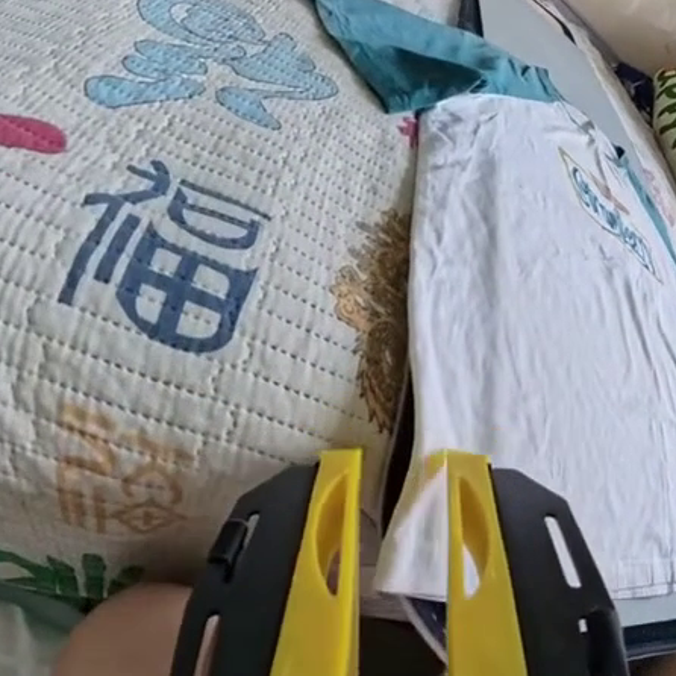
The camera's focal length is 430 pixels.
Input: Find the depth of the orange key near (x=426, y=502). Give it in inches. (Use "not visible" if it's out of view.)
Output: not visible
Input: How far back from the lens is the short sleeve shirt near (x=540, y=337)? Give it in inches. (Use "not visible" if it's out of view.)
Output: 12.2
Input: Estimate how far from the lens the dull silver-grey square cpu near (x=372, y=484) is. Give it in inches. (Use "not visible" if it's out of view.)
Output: not visible
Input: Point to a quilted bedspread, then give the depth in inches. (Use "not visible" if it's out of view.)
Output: (x=50, y=237), 7.1 inches
